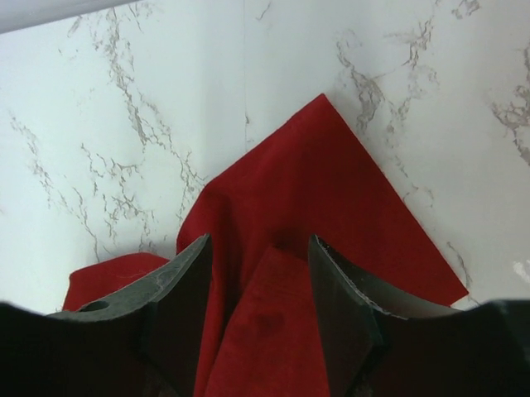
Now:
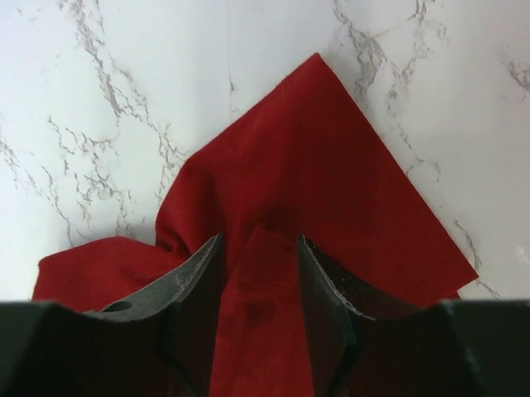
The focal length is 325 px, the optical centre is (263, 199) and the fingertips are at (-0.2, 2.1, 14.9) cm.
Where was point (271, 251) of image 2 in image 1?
[281, 268]
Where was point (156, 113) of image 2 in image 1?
[179, 142]
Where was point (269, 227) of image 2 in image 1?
[280, 245]
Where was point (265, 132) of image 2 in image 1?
[277, 161]
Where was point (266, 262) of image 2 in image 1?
[276, 278]
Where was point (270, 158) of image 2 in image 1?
[281, 184]
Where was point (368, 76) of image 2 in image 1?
[369, 113]
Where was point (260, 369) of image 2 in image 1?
[271, 376]
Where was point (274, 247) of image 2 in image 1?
[284, 264]
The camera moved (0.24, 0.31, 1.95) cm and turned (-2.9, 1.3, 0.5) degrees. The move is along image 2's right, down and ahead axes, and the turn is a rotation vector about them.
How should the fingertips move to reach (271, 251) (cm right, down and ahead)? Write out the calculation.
Match in image 1: (281, 268)
Lens distortion: small
Corrected for the turn = (281, 268) rotated by (2.9, -1.3, -0.5) degrees = (274, 251)
Parallax in x = 274 − 271 = 3 px, too small to triangulate
Estimated depth ≈ 16.5 cm
Right of the camera = (x − centre x) × depth / focal length = (271 − 263) × 16.5 / 325 = 0.4 cm
Down from the camera = (y − centre y) × depth / focal length = (251 − 199) × 16.5 / 325 = 2.6 cm
From the fingertips = (right, down, depth) − fingertips = (0.4, 2.6, 16.5) − (-0.2, 2.1, 14.9) = (0.6, 0.5, 1.6) cm
Would the fingertips close on that exact spot? maybe
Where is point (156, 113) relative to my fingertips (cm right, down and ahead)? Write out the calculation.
Match in image 1: (179, 142)
Lens distortion: small
Corrected for the turn = (179, 142) rotated by (2.9, -1.3, -0.5) degrees = (170, 125)
Parallax in x = 170 − 156 = 14 px
Pixels from centre = 170 − 263 = -93 px
Depth = (focal length × move right − pixels from centre × move ahead) / parallax = (325 × 0.24 − (-93) × 1.95) / 14 = (78 − (-181.35)) / 14 = 259.35 / 14 = 18.5 cm
Right of the camera = (x − centre x) × depth / focal length = (156 − 263) × 18.5 / 325 = -6.1 cm
Down from the camera = (y − centre y) × depth / focal length = (113 − 199) × 18.5 / 325 = -4.9 cm
From the fingertips = (right, down, depth) − fingertips = (-6.1, -4.9, 18.5) − (-0.2, 2.1, 14.9) = (-5.9, -7.0, 3.6) cm
Would the fingertips close on that exact spot? no
